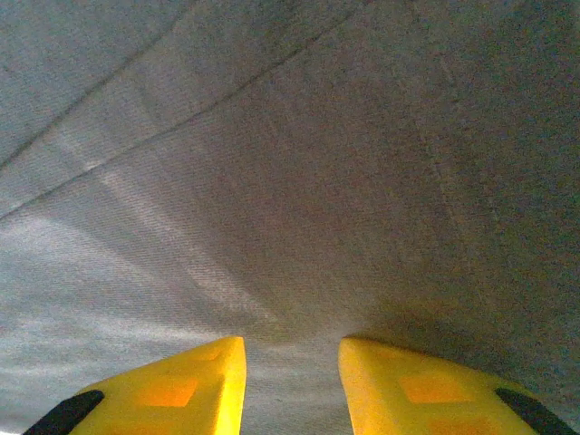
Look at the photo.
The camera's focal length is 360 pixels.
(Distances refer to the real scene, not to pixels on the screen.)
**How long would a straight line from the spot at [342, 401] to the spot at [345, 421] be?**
Roughly 1.0 cm

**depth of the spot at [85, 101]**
Roughly 7.8 cm

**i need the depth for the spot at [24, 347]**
Roughly 15.8 cm

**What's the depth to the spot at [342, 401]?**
Roughly 10.2 cm

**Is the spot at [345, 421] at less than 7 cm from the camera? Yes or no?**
No

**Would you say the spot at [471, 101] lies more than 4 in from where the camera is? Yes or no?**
No

